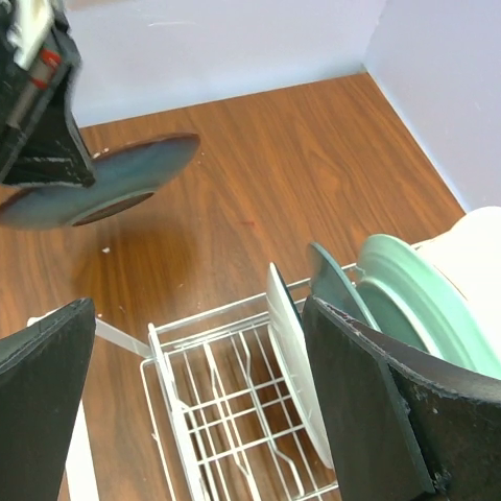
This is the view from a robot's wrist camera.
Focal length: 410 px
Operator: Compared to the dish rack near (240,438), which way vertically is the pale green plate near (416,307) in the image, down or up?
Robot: up
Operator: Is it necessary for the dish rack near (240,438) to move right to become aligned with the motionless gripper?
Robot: no
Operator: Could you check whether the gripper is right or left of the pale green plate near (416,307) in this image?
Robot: left
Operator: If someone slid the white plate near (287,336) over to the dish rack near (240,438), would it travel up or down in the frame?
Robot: down
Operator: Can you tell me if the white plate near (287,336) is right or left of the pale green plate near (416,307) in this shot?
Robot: left
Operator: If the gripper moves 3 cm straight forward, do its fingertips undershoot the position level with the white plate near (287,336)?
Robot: yes
